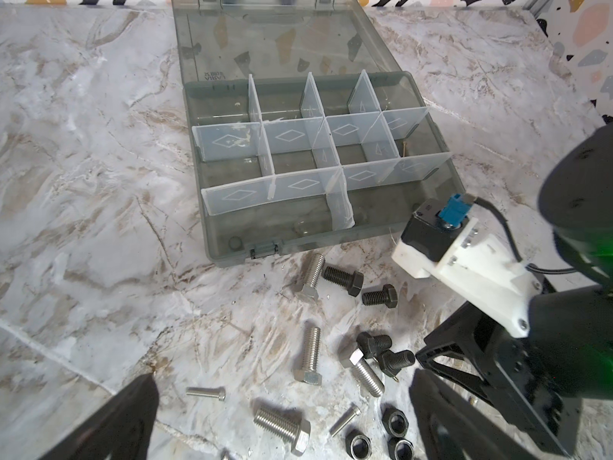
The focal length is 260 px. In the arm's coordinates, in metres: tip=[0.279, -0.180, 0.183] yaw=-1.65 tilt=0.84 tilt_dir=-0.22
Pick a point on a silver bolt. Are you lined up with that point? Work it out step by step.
Silver bolt: pixel (294, 432)
Going straight down, the gripper lands at: (255, 364)
Gap right in the picture ≈ 0.035 m
Gap up in the picture ≈ -0.051 m
Picture right, in the arm's axes = (cos(yaw), sin(yaw)) = (cos(-1.65), sin(-1.65)) = (-0.079, -0.997)
Picture up, in the arm's axes = (-sin(yaw), cos(yaw)) = (0.997, -0.079)
Move = gap right * picture right + gap up * picture up = 0.035 * (-0.079, -0.997) + (-0.051) * (0.997, -0.079) = (-0.054, -0.031) m
New position = tip + move = (0.279, -0.180) + (-0.054, -0.031) = (0.225, -0.211) m
Distance to move = sqrt((-0.054)^2 + (-0.031)^2) = 0.062 m
Lined up (within 0.02 m)? 0.062 >= 0.02, so no
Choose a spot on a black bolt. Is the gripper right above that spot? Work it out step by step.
Black bolt: pixel (350, 281)
Going straight down, the gripper lands at: (255, 364)
Gap right in the picture ≈ 0.099 m
Gap up in the picture ≈ 0.075 m
Picture right, in the arm's axes = (cos(yaw), sin(yaw)) = (cos(-1.65), sin(-1.65)) = (-0.079, -0.997)
Picture up, in the arm's axes = (-sin(yaw), cos(yaw)) = (0.997, -0.079)
Move = gap right * picture right + gap up * picture up = 0.099 * (-0.079, -0.997) + 0.075 * (0.997, -0.079) = (0.067, -0.105) m
New position = tip + move = (0.279, -0.180) + (0.067, -0.105) = (0.346, -0.285) m
Distance to move = sqrt(0.067^2 + (-0.105)^2) = 0.125 m
Lined up (within 0.02 m)? 0.125 >= 0.02, so no
